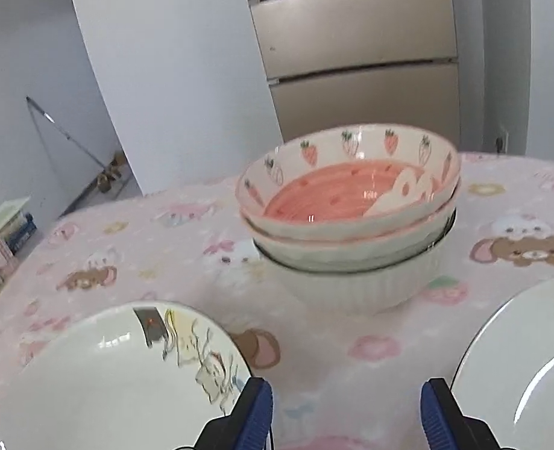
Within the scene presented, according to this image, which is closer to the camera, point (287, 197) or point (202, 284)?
point (287, 197)

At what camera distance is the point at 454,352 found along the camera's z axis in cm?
17.5

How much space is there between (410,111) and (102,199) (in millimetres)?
2518

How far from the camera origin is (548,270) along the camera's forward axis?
201 millimetres

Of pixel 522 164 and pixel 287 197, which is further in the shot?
pixel 522 164

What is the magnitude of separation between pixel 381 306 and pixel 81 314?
0.883 feet

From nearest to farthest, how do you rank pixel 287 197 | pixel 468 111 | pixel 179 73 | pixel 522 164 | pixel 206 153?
1. pixel 287 197
2. pixel 522 164
3. pixel 468 111
4. pixel 179 73
5. pixel 206 153

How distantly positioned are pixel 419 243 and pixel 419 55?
0.878 m

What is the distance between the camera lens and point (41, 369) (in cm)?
20.5

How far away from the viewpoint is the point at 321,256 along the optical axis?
0.161 meters

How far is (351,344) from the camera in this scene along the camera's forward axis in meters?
0.200

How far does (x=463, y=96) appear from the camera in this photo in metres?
1.337

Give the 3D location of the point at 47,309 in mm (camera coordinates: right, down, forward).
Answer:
(-247, 74, 331)

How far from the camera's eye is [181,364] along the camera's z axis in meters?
0.196

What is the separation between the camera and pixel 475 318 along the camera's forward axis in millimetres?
189

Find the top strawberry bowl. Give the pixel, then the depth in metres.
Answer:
(348, 186), 0.247 metres

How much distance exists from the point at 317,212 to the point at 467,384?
5.85 inches

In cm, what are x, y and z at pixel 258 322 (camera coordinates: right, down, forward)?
(-1.3, 6.3, 23.6)
